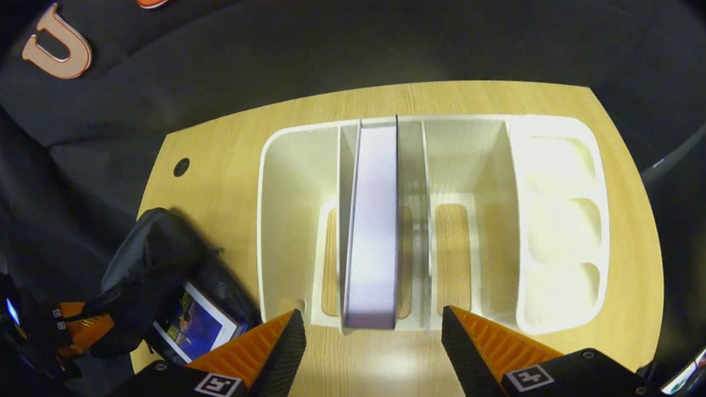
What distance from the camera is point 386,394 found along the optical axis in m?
0.275

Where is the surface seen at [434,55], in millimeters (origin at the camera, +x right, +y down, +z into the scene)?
(130, -269, 378)

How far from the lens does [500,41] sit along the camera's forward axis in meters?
0.311

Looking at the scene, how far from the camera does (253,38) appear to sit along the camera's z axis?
332 mm

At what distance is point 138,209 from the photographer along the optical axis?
0.607 metres

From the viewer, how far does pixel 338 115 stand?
0.489 meters

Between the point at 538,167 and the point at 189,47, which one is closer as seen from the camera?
the point at 538,167

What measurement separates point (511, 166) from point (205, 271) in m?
0.465

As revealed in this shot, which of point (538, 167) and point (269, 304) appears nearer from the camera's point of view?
point (538, 167)

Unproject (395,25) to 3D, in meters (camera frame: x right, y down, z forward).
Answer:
(0.057, -0.282, 0.314)

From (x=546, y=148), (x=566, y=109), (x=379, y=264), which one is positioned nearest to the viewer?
(x=379, y=264)

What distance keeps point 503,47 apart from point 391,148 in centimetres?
35.2

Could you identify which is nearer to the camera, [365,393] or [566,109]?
[365,393]

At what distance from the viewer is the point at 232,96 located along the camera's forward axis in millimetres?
504

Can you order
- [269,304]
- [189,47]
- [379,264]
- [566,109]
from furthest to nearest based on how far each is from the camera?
[566,109]
[189,47]
[269,304]
[379,264]

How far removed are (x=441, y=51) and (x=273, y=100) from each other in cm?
35.6

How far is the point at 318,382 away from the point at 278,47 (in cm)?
58.1

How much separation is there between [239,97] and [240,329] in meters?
0.503

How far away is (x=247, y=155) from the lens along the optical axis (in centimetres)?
51.4

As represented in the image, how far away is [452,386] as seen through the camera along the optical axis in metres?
0.255

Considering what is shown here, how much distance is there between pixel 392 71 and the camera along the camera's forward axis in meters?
0.434

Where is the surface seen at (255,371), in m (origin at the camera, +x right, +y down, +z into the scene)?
(-0.038, 0.074, 0.079)

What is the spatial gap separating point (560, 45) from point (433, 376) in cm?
59.8
